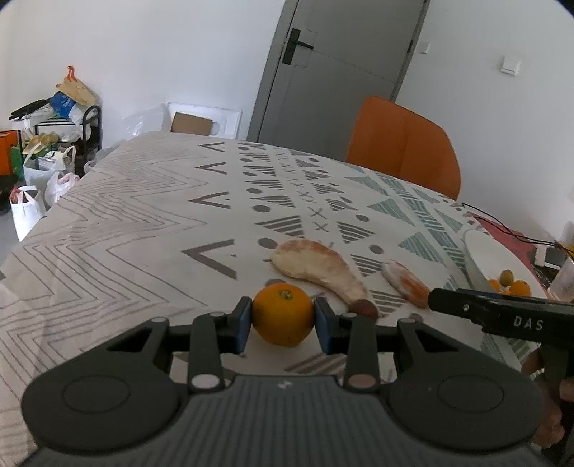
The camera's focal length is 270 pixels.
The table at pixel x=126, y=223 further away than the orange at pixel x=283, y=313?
Yes.
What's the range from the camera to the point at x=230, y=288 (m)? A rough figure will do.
0.19 m.
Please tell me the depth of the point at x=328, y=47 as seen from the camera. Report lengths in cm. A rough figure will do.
129 cm.
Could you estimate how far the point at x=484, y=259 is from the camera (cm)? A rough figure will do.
33 cm.
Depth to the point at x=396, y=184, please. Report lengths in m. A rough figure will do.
0.50 m.
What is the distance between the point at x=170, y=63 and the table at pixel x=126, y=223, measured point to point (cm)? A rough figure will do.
153 cm.
